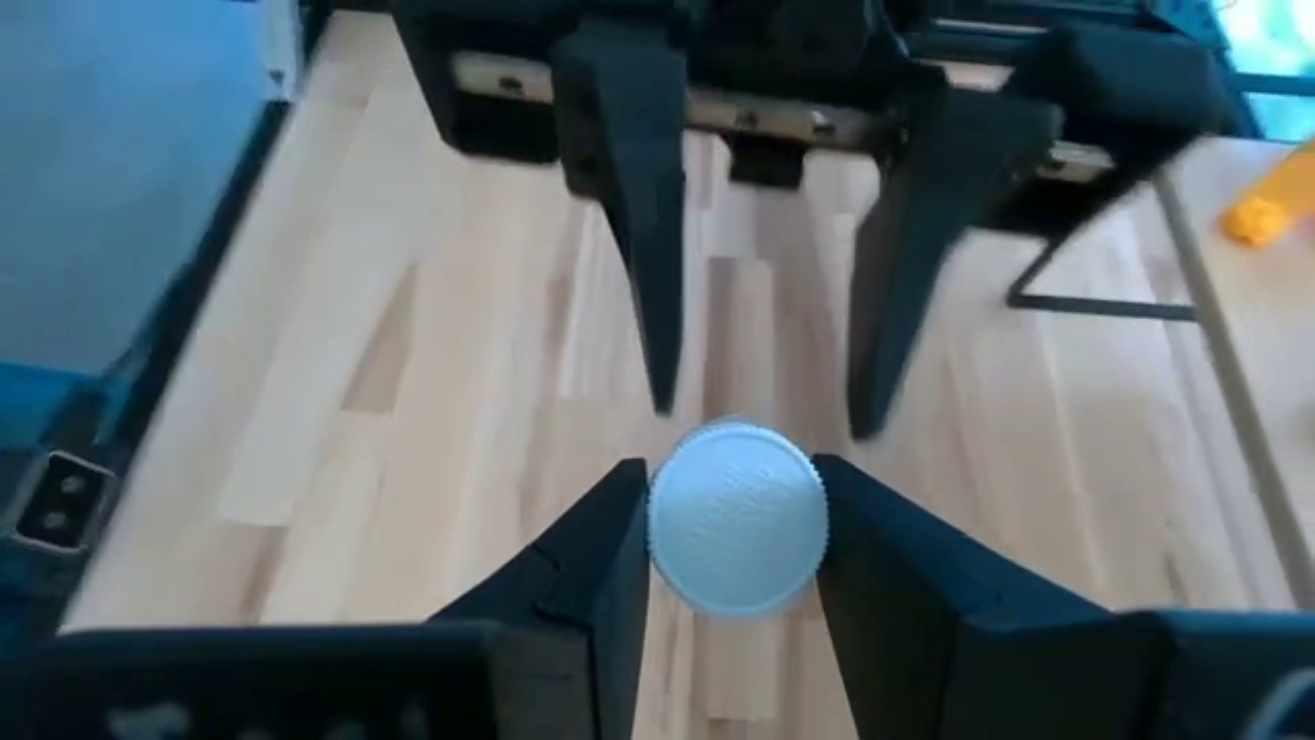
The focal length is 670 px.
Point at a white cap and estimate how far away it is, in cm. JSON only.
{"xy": [736, 496], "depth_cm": 9.3}
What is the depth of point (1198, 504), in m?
0.390
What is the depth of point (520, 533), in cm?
36.2
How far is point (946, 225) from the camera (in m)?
0.149
